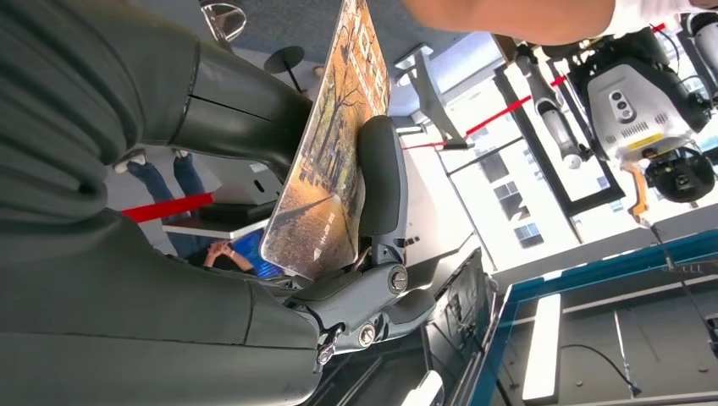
In camera coordinates, the surface at (x=444, y=298) has a depth of 2.66 m.
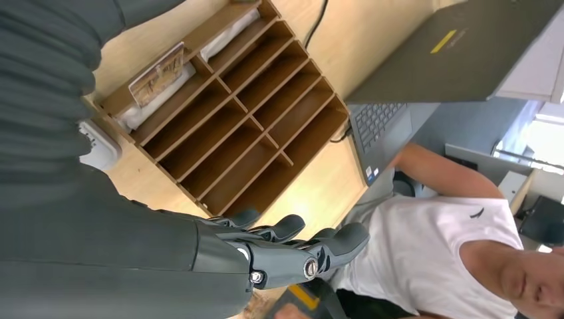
In camera coordinates, the surface at (x=277, y=117) has a depth of 0.32 m.
